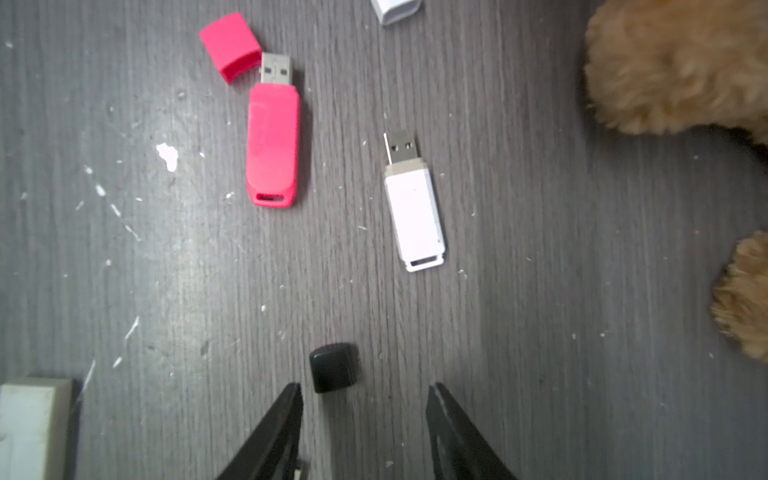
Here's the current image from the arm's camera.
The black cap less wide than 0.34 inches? No.
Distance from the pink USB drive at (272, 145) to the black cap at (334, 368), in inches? Roughly 3.3 inches.
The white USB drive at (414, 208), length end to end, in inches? Best guess, 2.2 inches.
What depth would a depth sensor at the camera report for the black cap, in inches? It's 4.2 inches away.
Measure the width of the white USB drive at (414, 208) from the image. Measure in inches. Close to 0.8 inches.
